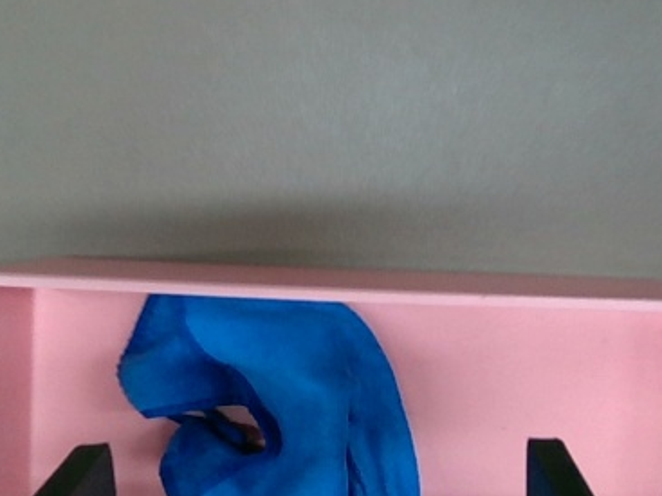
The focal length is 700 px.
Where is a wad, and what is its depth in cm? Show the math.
Pixel: (276, 477)
Endpoints: (161, 462), (415, 462)
Apparent size = 415 − 161 = 254 px
True size ≈ 11.7 cm
Depth = focal length × true size ÷ apparent size = 700 × 11.7 ÷ 254 = 32.2 cm
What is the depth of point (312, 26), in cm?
31.8
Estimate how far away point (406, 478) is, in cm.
30.8
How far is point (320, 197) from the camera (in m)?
0.323
